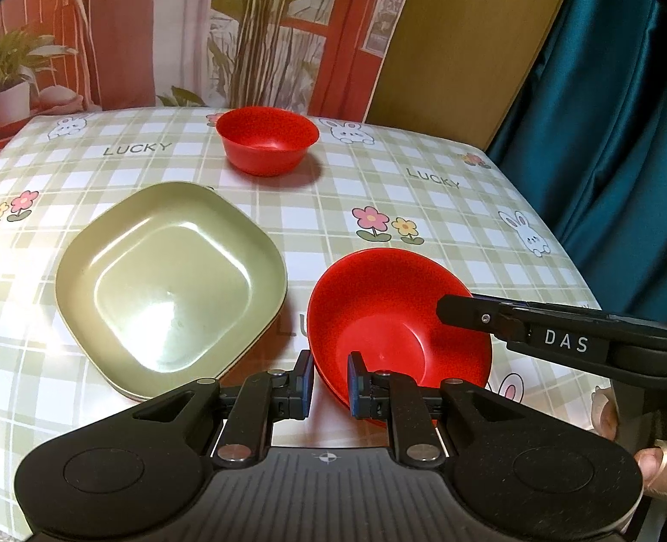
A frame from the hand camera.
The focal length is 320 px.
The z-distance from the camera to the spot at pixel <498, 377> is 25.3 cm.
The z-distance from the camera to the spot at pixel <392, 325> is 21.4 cm.
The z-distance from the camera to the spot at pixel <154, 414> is 7.0 cm.
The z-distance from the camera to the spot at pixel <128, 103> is 43.3 cm.
